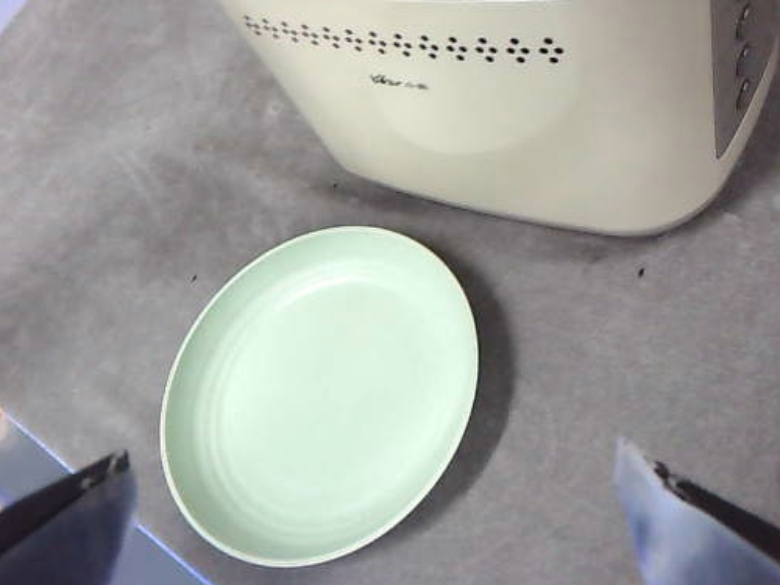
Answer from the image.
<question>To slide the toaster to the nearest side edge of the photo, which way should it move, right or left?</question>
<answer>right</answer>
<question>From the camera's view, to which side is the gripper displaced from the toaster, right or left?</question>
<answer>left</answer>
